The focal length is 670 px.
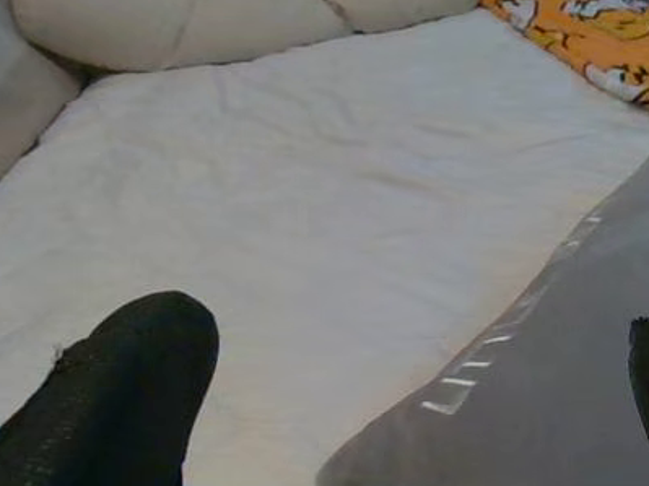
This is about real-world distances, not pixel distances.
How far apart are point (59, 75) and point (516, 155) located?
0.758 meters

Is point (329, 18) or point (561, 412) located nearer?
point (561, 412)

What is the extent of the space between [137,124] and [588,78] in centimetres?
58.2

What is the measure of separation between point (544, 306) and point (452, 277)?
238mm

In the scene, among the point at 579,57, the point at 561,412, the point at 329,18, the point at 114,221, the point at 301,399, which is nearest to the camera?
the point at 561,412

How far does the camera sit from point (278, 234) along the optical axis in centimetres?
60.6

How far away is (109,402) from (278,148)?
28.01 inches

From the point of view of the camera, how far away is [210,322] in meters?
0.102

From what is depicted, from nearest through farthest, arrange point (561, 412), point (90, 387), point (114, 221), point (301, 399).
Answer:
point (90, 387), point (561, 412), point (301, 399), point (114, 221)

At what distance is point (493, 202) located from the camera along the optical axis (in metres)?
0.596

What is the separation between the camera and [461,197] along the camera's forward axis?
615mm

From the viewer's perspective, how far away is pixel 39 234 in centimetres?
67.9

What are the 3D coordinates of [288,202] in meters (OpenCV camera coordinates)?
(-0.035, -0.038, 0.657)

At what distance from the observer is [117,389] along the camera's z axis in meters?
0.073

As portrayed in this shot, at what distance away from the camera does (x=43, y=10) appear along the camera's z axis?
1.056 m

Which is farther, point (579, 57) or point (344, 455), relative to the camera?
point (579, 57)

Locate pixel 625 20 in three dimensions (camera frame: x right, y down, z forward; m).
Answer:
(0.425, -0.315, 0.930)

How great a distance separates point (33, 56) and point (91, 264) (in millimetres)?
583

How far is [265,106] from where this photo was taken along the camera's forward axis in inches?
35.19

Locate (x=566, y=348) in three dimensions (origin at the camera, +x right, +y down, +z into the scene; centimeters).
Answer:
(9.0, 4.0, 24.1)

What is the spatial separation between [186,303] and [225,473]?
30.4cm

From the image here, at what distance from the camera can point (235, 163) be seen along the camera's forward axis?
75.7cm

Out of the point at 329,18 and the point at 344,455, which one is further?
the point at 329,18
